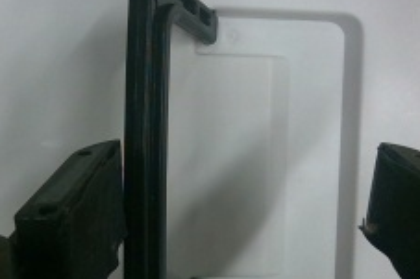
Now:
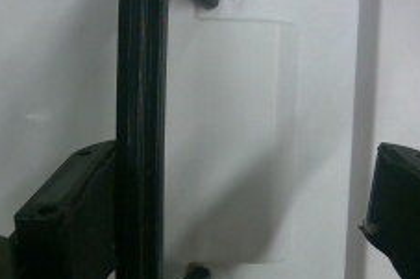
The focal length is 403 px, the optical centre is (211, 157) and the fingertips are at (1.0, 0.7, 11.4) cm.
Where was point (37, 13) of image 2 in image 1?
[52, 50]
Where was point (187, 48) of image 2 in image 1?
[187, 80]
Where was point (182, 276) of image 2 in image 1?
out of view
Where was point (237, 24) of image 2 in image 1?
[233, 58]
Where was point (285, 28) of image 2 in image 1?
[277, 61]
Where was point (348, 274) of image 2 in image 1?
out of view
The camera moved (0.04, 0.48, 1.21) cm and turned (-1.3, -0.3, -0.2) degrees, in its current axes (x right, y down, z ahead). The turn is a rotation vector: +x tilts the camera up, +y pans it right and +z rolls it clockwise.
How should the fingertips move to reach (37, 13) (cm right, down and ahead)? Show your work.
Match in image 1: (52, 50)
Lens distortion: small
With the camera's turn undone = (52, 50) rotated by (1.3, 0.3, 0.2) degrees = (54, 40)
Shift in y = 40 − 13 = 27 px
Pixels from centre = 40 − 157 = -117 px
Depth = (focal length × move down − pixels from centre × move ahead) ÷ shift = (403 × 0.48 − (-117) × 1.21) ÷ 27 = (193.44 − (-141.57)) ÷ 27 = 335.01 ÷ 27 = 12.4 cm
Right of the camera = (x − centre x) × depth ÷ focal length = (37 − 211) × 12.4 ÷ 403 = -5.4 cm
Down from the camera = (y − centre y) × depth ÷ focal length = (13 − 157) × 12.4 ÷ 403 = -4.4 cm
Offset = (right, down, depth) − fingertips = (-5.4, -4.4, 12.4) − (1.0, 0.7, 11.4) = (-6.4, -5.1, 1.0) cm
Between the fingers? no
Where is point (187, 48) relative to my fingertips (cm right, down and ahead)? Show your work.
Match in image 1: (187, 80)
Lens distortion: small
With the camera's turn undone = (187, 80) rotated by (1.3, 0.3, 0.2) degrees = (189, 70)
Shift in y = 70 − 48 = 22 px
Pixels from centre = 70 − 157 = -87 px
Depth = (focal length × move down − pixels from centre × move ahead) ÷ shift = (403 × 0.48 − (-87) × 1.21) ÷ 22 = (193.44 − (-105.27)) ÷ 22 = 298.71 ÷ 22 = 13.6 cm
Right of the camera = (x − centre x) × depth ÷ focal length = (187 − 211) × 13.6 ÷ 403 = -0.8 cm
Down from the camera = (y − centre y) × depth ÷ focal length = (48 − 157) × 13.6 ÷ 403 = -3.7 cm
Offset = (right, down, depth) − fingertips = (-0.8, -3.7, 13.6) − (1.0, 0.7, 11.4) = (-1.8, -4.4, 2.2) cm
Between the fingers? no
